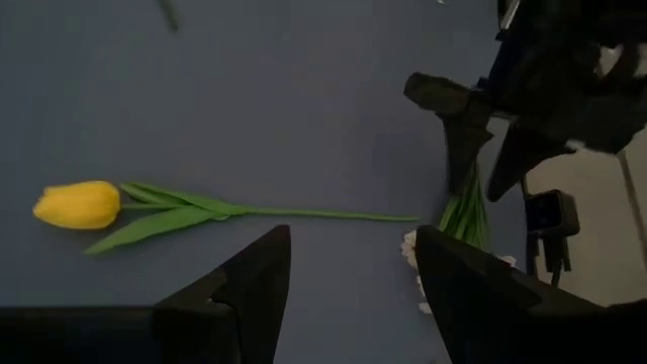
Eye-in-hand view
Of the yellow tulip at 78,205 and the surface at 340,187, the lower depth value goes to the yellow tulip at 78,205.
Taking depth into account, the surface at 340,187 and the surface at 59,239 are 0.231 m apart.
Between the surface at 236,293 and the surface at 370,198, the one lying at greater depth is the surface at 370,198.
Between the surface at 59,239 and the surface at 309,177, the one more in the foreground is the surface at 59,239.
In the depth comparison of the surface at 218,138 and the surface at 483,126, the closer one is the surface at 483,126.
The 3D distance between the surface at 218,138 and the yellow tulip at 78,205 comes to 0.123 m.
